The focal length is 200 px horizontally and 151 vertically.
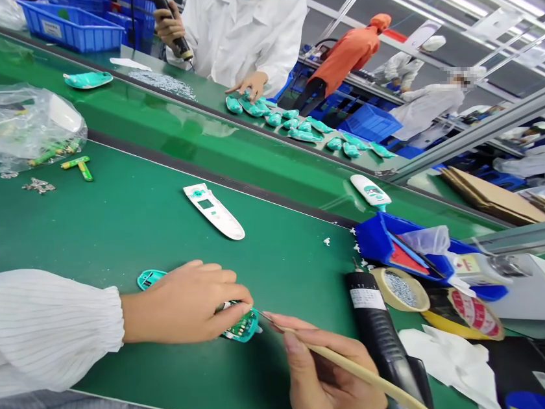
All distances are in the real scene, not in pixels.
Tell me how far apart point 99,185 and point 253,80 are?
673 millimetres

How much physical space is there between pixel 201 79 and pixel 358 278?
1.029m

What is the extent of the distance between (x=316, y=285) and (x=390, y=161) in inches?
34.02

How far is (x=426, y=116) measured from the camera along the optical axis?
353.3 centimetres

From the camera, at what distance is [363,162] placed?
3.082 feet

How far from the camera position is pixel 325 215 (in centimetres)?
46.5

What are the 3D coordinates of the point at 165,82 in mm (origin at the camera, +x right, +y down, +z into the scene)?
(-311, -486, 562)

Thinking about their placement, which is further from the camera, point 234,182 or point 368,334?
point 234,182

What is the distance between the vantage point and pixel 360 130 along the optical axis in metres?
3.235

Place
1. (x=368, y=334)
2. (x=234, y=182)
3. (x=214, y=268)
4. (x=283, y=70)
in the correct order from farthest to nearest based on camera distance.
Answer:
(x=283, y=70)
(x=234, y=182)
(x=368, y=334)
(x=214, y=268)

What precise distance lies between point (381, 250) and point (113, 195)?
42.1 cm

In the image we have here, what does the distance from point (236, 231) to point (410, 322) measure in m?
0.321

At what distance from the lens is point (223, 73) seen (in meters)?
0.854

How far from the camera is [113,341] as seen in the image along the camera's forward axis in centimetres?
10.8

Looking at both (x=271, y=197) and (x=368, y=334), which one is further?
(x=271, y=197)

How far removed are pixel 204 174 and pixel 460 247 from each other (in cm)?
50.7

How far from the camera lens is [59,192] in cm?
18.7

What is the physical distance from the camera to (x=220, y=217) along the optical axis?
11.80 inches

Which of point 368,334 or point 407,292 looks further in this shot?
point 407,292

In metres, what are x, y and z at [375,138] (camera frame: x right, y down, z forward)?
(1.196, -1.107, 3.283)

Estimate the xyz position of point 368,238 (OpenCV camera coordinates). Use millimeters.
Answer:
(155, 81, 440)

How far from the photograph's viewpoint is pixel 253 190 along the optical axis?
1.304 ft

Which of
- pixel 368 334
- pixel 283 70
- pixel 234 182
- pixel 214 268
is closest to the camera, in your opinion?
pixel 214 268
